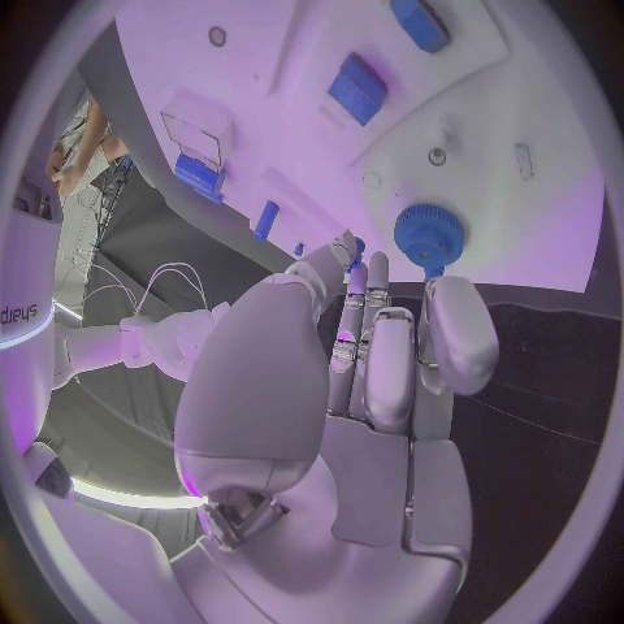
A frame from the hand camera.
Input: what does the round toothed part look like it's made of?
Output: It looks like blue plastic.
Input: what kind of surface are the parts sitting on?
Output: They're on a pale work surface that looks pinkish-purple under the lighting.
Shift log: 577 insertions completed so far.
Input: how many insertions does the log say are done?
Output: The log says 577 insertions are done.
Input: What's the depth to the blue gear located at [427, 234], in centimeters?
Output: approx. 11.7 cm
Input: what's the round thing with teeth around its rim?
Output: a blue gear
